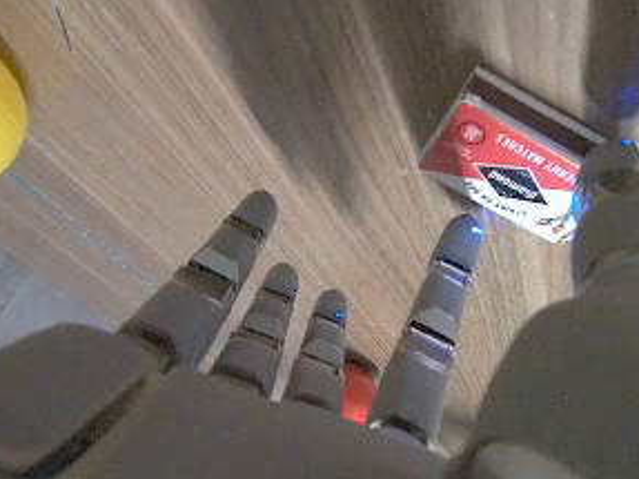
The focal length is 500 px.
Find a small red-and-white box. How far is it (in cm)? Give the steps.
Location: (506, 150)
Endpoints: (489, 207), (547, 105)
Span in pixels = sqrt((547 - 489)^2 + (207 - 105)^2) = 117 px
Real span ≈ 3.5 cm
Depth = focal length * real span / span in pixels = 500 * 3.5 / 117 = 15.0 cm
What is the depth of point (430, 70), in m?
0.147
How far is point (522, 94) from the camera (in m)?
0.139
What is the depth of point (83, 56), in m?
0.207
